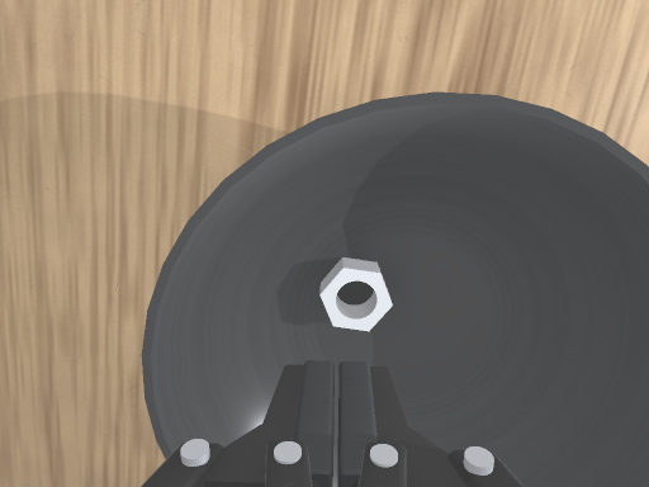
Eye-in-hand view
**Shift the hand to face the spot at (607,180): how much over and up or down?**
right: 3.3 inches; up: 1.7 inches

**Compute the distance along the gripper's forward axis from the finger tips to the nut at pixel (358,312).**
3.3 inches

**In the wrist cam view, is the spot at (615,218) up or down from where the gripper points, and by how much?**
up: 1.1 inches

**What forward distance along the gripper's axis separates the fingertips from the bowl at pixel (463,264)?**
3.7 inches

